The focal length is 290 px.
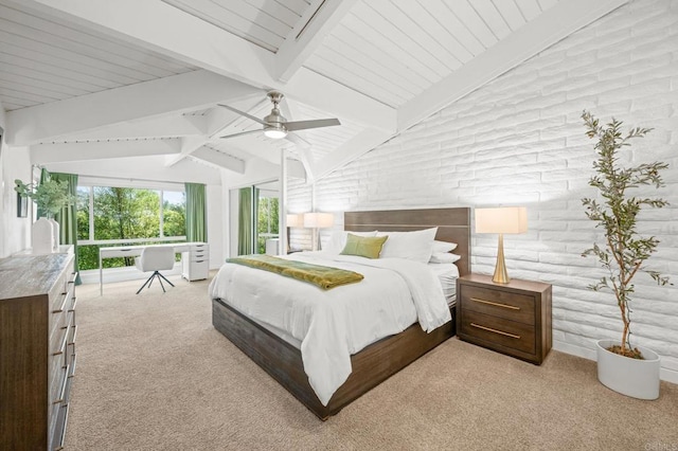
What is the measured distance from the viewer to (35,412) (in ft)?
3.92

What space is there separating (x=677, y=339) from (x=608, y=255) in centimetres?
71

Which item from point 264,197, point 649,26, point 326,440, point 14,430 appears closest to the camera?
point 14,430

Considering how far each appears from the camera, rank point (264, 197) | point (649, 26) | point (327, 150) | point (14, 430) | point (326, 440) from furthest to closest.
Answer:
point (264, 197)
point (327, 150)
point (649, 26)
point (326, 440)
point (14, 430)

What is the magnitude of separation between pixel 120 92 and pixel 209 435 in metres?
2.94

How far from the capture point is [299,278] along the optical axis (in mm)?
2305

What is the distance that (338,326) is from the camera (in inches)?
72.2

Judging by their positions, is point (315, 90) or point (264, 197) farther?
point (264, 197)

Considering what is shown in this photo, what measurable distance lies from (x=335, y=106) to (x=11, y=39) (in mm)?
2420

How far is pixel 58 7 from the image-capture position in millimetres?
1573

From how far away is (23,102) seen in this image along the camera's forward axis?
2693 millimetres

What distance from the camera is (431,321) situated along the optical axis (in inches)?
98.7

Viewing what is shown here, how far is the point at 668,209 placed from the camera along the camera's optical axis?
2.22 meters

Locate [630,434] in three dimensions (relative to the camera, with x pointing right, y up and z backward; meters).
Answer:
(1.67, -1.20, -1.67)

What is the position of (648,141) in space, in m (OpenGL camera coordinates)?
(2.45, 0.66, -2.29)

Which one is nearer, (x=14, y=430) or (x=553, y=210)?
(x=14, y=430)

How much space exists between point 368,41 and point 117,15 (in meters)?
1.88

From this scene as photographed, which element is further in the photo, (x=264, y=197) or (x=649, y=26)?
(x=264, y=197)

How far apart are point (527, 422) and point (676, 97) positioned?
2.61 m

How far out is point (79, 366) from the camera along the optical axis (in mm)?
2451

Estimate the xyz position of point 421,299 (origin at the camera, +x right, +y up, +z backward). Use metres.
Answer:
(0.70, -0.63, -2.47)

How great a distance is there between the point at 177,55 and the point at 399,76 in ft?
7.29

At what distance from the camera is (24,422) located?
3.87 feet
